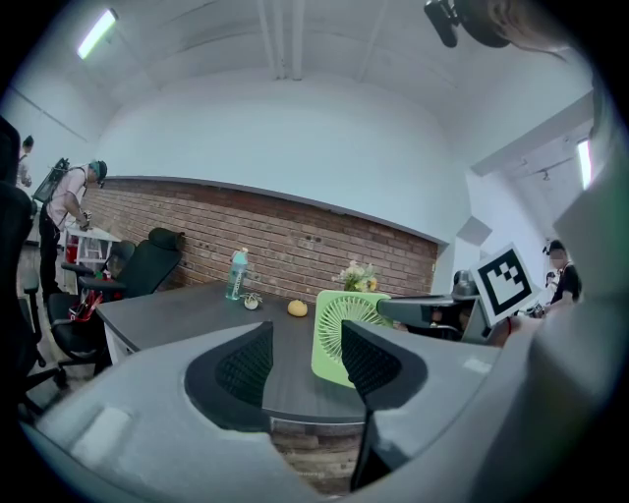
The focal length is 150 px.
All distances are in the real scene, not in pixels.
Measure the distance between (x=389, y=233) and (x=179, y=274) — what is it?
5.677ft

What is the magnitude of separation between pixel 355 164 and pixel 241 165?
821 mm

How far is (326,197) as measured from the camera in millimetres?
940

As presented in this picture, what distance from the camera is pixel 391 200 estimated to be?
3.192 ft

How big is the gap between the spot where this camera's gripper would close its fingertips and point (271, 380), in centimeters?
31.0

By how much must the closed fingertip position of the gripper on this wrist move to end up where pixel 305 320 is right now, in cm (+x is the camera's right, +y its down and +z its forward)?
(-4.6, 29.6, 57.6)

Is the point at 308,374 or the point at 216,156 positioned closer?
the point at 308,374

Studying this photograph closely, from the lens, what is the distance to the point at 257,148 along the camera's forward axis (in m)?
0.931

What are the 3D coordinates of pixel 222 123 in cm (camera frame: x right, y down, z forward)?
(-78.0, -109.6, 92.6)

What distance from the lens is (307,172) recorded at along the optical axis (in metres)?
0.942

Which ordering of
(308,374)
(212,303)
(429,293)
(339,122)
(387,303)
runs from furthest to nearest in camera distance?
(429,293)
(339,122)
(212,303)
(308,374)
(387,303)

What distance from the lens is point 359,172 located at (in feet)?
3.177

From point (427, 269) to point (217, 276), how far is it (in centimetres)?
170.8

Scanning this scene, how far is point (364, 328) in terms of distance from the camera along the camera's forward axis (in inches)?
3.27

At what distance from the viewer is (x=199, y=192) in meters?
1.013

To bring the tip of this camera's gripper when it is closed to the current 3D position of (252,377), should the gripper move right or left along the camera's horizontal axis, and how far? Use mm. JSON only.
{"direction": "left", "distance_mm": 43}

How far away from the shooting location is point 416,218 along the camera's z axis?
0.982m

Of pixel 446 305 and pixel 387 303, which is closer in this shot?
pixel 446 305

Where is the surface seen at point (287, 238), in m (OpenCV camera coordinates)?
(-0.181, -0.082, 1.039)

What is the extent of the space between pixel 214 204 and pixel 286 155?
2.193 ft

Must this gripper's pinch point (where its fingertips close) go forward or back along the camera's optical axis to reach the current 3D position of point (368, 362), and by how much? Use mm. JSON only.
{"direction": "back", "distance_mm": 42}

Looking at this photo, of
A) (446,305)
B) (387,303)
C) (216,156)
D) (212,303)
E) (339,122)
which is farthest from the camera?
(339,122)

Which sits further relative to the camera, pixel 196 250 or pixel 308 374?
pixel 196 250

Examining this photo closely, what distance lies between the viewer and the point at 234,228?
40.01 inches

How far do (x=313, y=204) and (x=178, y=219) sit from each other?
3.730 feet

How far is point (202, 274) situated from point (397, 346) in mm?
1278

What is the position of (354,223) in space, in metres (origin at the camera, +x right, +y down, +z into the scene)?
(0.310, -0.198, 1.080)
